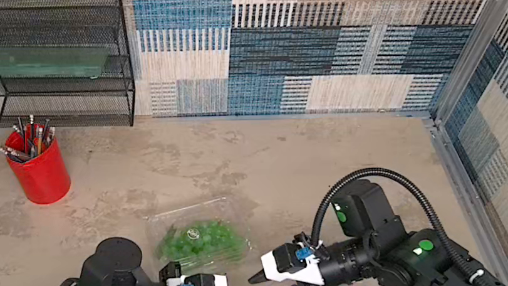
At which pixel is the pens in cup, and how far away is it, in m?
(30, 141), 1.008 m
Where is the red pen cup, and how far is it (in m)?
(35, 157), 0.971 m
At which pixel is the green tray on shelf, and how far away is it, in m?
(7, 62), 1.000 m
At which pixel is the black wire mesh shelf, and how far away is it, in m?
(28, 51), 1.092 m
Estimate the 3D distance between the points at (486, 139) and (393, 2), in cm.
38.3
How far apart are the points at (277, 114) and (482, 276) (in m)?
0.804
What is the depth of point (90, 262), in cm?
55.5
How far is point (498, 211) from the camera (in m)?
1.058
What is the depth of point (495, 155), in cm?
106.0
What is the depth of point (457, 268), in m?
0.527
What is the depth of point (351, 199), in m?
0.606
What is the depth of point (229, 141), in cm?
118.5
